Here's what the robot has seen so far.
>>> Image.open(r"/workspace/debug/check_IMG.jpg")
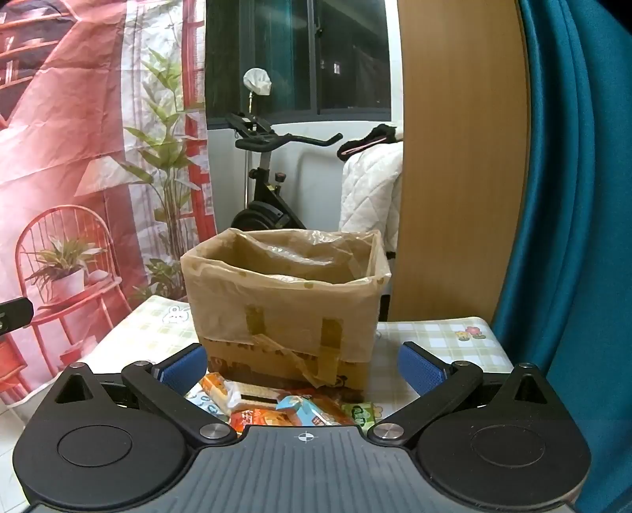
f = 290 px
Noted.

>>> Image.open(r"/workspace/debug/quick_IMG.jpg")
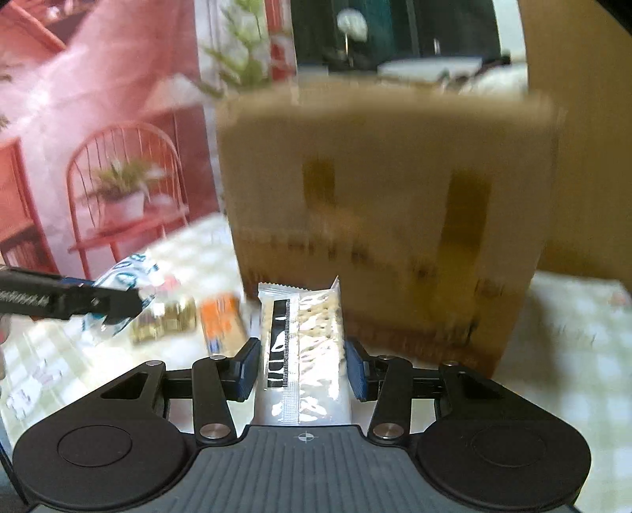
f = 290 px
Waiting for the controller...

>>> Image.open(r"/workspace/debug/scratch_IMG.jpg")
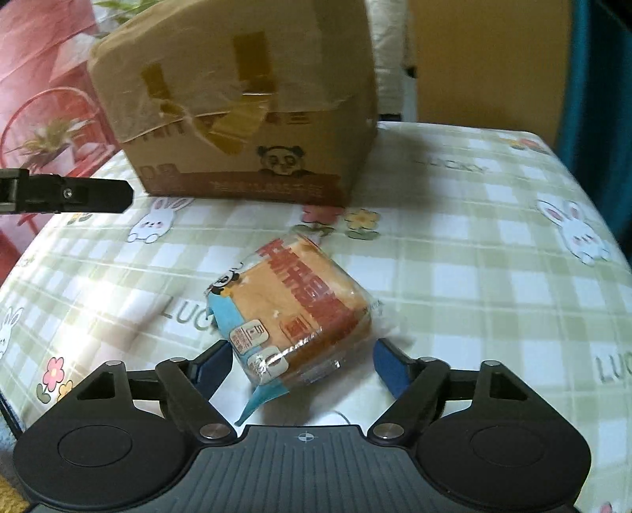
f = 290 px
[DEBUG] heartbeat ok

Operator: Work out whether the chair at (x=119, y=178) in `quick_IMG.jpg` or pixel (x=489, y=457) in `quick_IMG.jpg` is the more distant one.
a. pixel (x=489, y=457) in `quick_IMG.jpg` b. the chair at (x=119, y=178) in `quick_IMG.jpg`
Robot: b. the chair at (x=119, y=178) in `quick_IMG.jpg`
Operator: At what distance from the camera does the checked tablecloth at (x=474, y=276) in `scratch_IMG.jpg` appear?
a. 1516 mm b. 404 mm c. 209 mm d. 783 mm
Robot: c. 209 mm
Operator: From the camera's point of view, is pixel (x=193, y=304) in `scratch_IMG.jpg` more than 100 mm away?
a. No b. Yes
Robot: b. Yes
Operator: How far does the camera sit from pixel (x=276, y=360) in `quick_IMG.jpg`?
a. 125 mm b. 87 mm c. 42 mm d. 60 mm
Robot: a. 125 mm
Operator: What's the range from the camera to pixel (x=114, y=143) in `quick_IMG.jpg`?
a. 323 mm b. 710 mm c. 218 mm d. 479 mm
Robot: b. 710 mm
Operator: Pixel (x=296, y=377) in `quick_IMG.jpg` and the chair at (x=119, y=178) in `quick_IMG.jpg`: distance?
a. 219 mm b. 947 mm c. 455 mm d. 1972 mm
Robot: b. 947 mm
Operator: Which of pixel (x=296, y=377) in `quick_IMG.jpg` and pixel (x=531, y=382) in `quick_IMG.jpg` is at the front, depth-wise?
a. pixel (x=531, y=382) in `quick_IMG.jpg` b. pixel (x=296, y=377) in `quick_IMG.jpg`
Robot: b. pixel (x=296, y=377) in `quick_IMG.jpg`
